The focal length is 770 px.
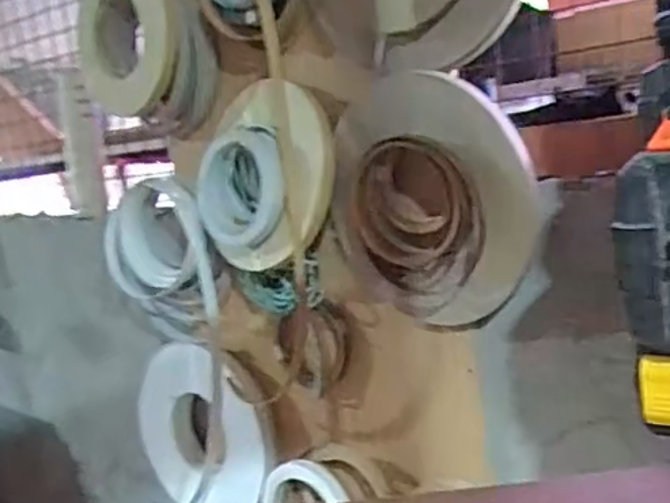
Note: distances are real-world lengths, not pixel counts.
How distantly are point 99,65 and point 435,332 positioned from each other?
73.4 centimetres

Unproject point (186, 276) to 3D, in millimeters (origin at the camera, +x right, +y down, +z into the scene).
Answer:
(-248, 42, 1300)

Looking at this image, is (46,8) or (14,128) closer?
(46,8)

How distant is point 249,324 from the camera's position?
4.451 ft

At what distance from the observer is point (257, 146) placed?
119.3 centimetres

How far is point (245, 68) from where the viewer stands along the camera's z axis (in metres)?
1.305

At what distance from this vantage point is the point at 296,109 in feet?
3.599

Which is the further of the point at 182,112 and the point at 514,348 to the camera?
the point at 182,112

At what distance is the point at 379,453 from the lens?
122.3 centimetres

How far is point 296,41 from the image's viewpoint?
1.196 meters

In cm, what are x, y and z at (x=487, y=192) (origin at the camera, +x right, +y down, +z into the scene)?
(19.5, -7.6, 97.7)

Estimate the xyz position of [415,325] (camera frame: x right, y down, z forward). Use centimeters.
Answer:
(12.2, 11.2, 115.9)

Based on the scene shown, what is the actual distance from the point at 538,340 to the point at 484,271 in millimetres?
139

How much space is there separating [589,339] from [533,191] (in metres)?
0.225

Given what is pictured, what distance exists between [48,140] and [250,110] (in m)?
1.199

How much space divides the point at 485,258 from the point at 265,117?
0.439 meters

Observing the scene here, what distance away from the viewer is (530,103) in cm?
109.4

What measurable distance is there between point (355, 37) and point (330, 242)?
31.0 centimetres

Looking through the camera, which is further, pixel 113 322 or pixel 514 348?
pixel 113 322

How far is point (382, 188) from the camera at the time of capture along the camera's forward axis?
1061 millimetres

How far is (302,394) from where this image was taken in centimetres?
138.0

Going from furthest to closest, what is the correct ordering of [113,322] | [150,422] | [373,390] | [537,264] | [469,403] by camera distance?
[113,322], [150,422], [373,390], [469,403], [537,264]

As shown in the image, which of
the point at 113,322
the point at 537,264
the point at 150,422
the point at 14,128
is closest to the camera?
the point at 537,264
